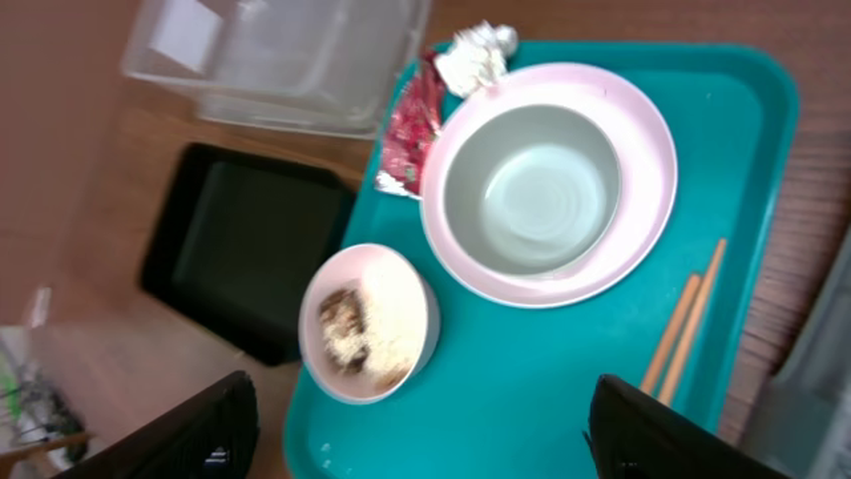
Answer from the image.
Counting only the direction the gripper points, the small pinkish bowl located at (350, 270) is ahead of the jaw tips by 25.2 centimeters.
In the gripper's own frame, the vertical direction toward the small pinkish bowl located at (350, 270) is down.
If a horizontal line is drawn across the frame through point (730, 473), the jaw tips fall above it.
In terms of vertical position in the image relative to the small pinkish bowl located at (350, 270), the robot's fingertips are further down.
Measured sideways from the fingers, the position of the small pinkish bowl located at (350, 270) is 6.3 centimeters left.
